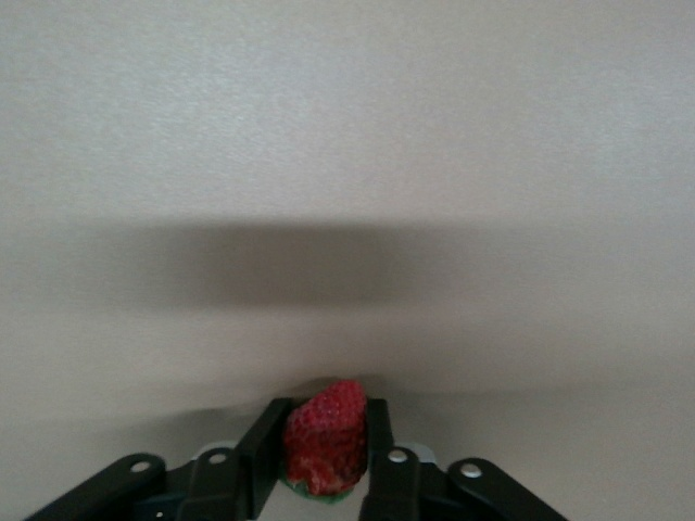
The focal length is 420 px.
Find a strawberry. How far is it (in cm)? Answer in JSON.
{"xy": [324, 436], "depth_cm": 13.2}
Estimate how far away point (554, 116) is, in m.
0.147
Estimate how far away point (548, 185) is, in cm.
15.2
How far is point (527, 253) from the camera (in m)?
0.155
